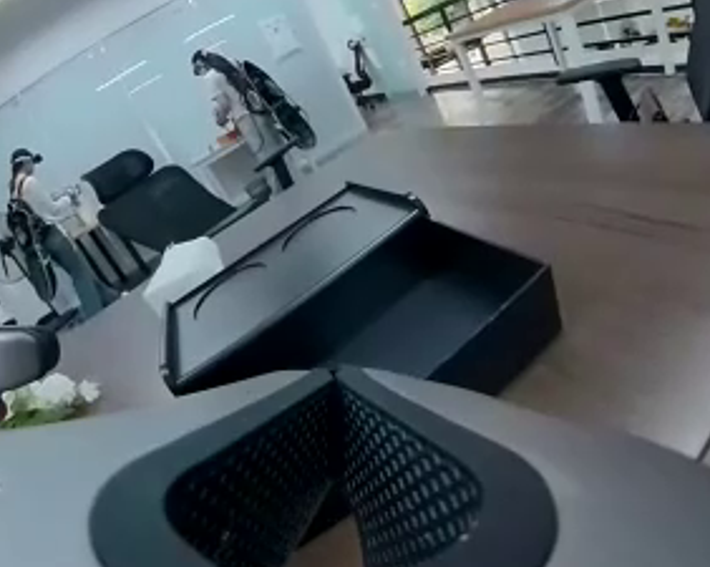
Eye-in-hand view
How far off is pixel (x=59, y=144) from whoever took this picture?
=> Approximately 3.06 metres.
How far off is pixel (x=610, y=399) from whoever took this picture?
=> Approximately 0.19 metres.
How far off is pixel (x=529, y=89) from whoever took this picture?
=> Approximately 2.79 metres.
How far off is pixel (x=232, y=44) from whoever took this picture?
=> Approximately 3.27 metres.
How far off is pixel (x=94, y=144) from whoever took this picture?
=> Approximately 3.18 metres.
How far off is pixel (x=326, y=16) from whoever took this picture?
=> Approximately 3.96 metres.
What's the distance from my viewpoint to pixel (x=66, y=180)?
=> Roughly 3.20 metres.
